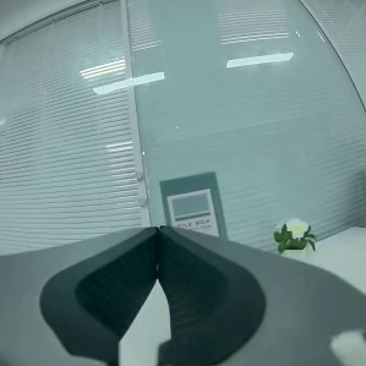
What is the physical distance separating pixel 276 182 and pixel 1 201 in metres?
1.270

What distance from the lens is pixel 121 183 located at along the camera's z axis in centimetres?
69.4

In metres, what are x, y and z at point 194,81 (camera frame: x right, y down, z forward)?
(0.061, -0.421, 0.698)

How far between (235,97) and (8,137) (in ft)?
3.859

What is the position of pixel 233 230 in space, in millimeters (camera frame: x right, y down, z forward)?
(178, 172, 672)

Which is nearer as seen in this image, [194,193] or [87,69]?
[194,193]

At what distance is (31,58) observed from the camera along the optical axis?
29.83 inches

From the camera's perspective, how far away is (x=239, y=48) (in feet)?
2.289

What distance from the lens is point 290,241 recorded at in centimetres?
51.5

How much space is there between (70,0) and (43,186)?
4.301 ft

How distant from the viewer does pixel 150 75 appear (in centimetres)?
70.6

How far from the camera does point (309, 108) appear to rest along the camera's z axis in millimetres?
676

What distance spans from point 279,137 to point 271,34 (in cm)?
54.7

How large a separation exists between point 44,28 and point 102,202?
1289 mm

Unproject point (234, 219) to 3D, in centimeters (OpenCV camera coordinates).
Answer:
(18.2, 13.3, 67.3)

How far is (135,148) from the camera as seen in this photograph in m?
0.690

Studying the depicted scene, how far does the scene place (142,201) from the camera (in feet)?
2.226

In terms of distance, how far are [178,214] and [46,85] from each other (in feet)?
3.458

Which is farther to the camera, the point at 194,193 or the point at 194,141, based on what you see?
the point at 194,141

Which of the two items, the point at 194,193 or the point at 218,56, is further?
the point at 218,56

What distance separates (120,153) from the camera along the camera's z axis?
700 mm
